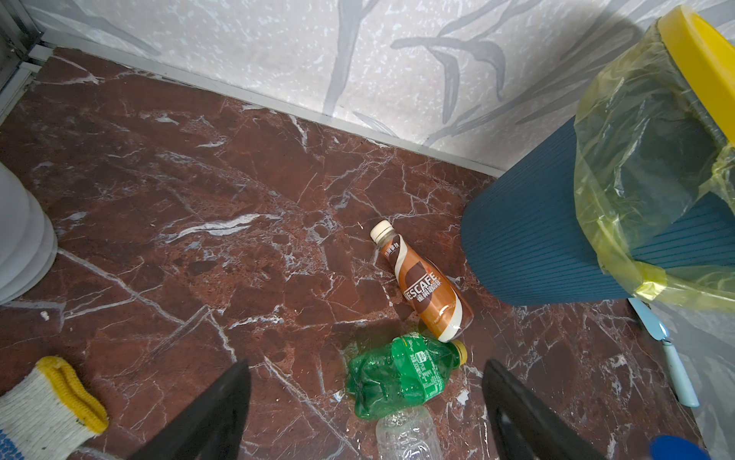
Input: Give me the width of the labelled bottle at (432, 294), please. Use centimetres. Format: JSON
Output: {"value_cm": 5.2}
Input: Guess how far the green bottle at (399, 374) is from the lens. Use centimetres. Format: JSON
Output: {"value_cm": 28.6}
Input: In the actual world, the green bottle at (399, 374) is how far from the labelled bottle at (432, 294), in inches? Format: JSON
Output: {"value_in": 3.7}
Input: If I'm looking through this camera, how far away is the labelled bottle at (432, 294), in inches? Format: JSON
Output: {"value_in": 12.6}
